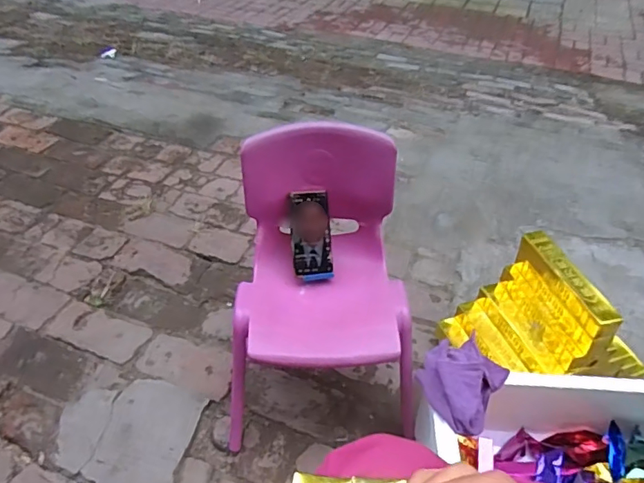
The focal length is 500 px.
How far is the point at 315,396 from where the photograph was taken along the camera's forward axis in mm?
990

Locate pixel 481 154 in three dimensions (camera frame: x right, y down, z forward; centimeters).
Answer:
(53.4, -29.3, 167.5)

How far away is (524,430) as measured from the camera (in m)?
0.85

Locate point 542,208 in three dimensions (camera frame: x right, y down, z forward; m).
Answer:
(0.605, -0.092, 1.380)

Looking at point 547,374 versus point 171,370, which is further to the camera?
point 171,370

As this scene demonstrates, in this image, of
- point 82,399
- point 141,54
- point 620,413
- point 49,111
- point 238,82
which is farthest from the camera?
point 141,54

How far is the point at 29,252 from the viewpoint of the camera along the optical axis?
1256 mm

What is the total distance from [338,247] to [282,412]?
338 millimetres

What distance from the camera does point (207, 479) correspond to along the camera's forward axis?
2.902ft

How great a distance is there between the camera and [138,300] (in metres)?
1.17

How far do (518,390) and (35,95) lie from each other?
1853 millimetres

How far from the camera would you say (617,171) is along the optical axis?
63.61 inches

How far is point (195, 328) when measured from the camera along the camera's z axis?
1119mm

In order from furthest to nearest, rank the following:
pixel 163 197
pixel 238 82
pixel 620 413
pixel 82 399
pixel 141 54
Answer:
pixel 141 54 → pixel 238 82 → pixel 163 197 → pixel 82 399 → pixel 620 413

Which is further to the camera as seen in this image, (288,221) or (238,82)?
(238,82)

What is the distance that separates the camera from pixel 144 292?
1.18m

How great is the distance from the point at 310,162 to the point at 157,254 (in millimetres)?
567

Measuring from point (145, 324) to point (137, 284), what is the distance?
121mm

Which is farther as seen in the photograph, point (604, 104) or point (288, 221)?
point (604, 104)

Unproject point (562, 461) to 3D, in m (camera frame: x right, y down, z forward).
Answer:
(0.382, 0.351, 0.807)

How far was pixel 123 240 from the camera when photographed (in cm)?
127.9

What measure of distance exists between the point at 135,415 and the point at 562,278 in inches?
32.44

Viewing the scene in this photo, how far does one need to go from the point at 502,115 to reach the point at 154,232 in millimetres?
1452
